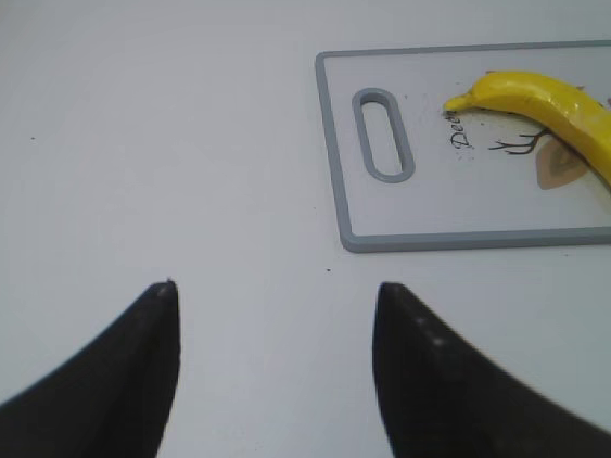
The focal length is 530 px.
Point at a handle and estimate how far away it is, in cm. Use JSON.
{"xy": [380, 97], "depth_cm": 48.6}
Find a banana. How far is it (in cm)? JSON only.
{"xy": [537, 97], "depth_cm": 44.1}
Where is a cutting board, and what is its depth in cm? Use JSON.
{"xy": [427, 180], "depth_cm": 42.4}
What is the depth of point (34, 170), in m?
0.443
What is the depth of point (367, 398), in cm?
32.5
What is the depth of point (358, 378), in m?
0.332
